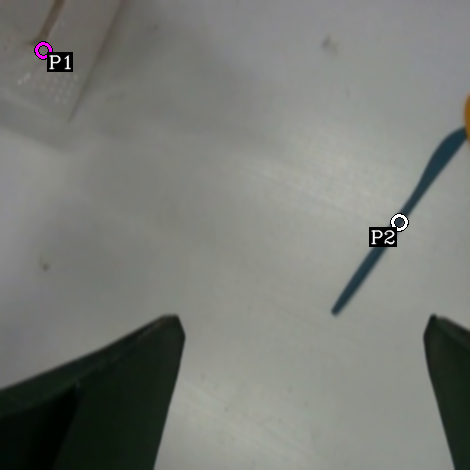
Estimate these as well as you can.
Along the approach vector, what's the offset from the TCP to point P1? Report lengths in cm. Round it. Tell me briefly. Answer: 31 cm or so.
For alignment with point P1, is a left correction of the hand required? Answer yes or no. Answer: Yes.
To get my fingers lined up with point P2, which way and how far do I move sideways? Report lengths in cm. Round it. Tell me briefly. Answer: Should be 8 cm to the right.
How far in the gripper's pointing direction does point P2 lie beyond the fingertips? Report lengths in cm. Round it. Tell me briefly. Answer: About 17 cm along the axis.
